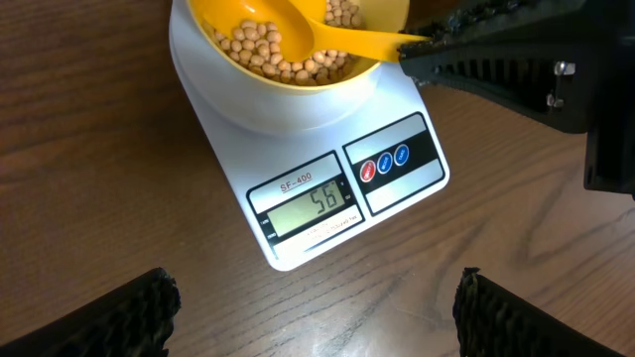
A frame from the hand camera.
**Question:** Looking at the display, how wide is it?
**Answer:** 1.8 cm.

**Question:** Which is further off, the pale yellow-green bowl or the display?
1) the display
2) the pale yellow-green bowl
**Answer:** 1)

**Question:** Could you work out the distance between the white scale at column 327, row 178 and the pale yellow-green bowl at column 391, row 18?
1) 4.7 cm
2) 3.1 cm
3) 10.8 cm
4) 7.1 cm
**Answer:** 3)

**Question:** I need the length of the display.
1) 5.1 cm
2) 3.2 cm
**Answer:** 1)

